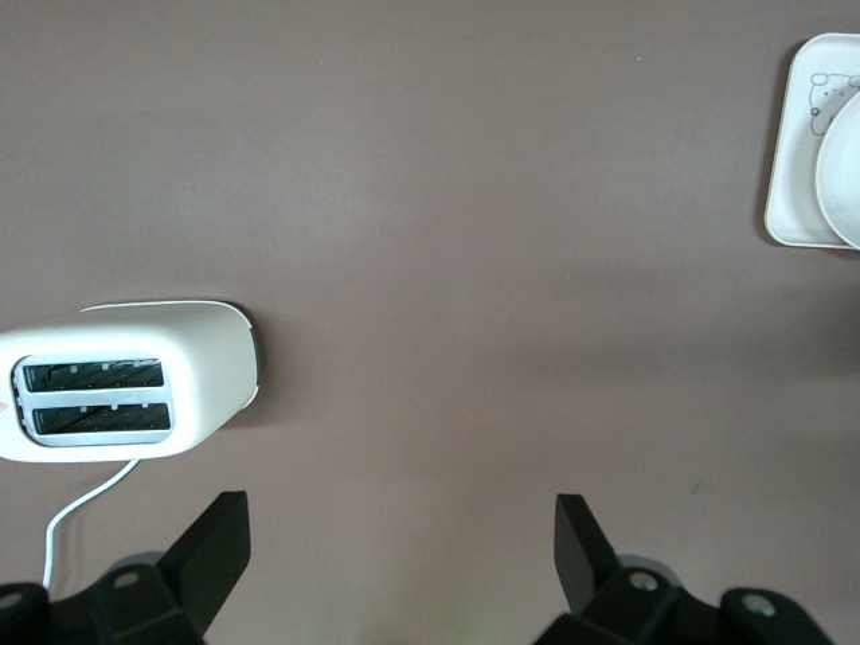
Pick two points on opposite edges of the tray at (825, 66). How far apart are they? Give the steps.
Actual span ≈ 22.2 cm
Opposite edges: (807, 247), (818, 36)
Apparent span = √((818 - 807)² + (247 - 36)²) = 211 px
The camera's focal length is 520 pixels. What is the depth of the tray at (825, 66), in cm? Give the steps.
Depth = focal length × actual span / apparent span = 520 × 22.2 / 211 = 54.7 cm
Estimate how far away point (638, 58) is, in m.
0.563
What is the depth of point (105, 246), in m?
0.611
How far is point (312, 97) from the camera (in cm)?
57.6
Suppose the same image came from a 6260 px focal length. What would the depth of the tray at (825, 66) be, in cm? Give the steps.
Depth = focal length × actual span / apparent span = 6260 × 22.2 / 211 = 658.6 cm
